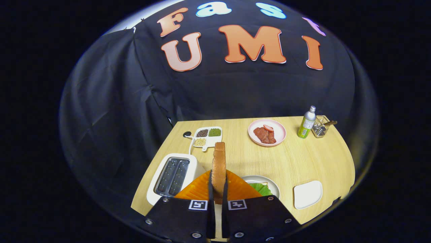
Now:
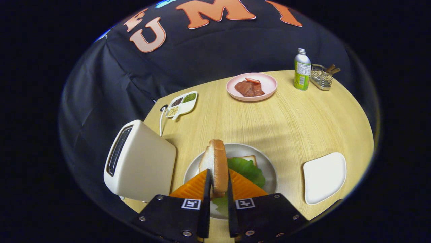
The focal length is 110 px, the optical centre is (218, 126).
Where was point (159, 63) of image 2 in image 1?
[185, 86]
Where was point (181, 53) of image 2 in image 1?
[211, 84]
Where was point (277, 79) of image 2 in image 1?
[286, 129]
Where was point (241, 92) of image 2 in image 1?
[259, 138]
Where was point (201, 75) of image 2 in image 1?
[222, 108]
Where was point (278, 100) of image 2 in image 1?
[284, 146]
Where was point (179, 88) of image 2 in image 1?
[197, 114]
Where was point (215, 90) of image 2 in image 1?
[237, 130]
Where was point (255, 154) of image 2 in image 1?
[267, 181]
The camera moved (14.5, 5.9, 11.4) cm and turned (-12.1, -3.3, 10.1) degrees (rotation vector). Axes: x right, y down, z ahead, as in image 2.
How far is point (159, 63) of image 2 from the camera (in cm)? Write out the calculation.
In image 1: (185, 86)
Lens distortion: too large to triangulate
Depth by eye: about 59.0 cm
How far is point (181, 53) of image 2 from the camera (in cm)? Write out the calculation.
In image 1: (211, 84)
Lens distortion: too large to triangulate
Depth by eye: about 51.2 cm
